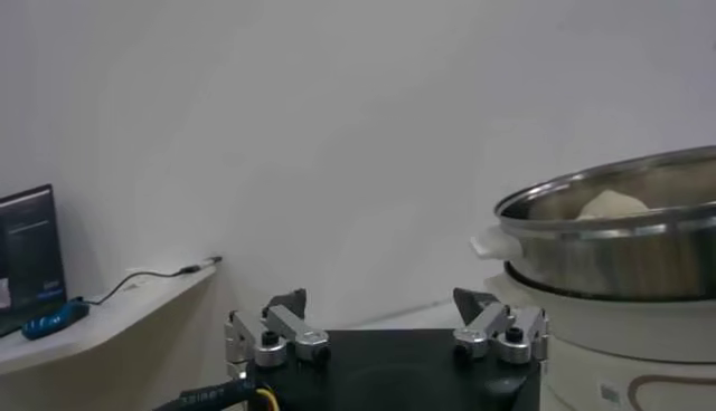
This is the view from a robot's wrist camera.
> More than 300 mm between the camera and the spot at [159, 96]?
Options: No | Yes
Yes
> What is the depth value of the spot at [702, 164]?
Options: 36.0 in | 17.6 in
17.6 in
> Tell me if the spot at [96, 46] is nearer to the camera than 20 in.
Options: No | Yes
No
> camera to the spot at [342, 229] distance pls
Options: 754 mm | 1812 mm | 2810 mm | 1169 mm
754 mm
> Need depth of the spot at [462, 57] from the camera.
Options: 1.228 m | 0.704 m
0.704 m
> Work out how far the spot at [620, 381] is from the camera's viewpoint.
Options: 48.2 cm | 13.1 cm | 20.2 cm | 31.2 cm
31.2 cm
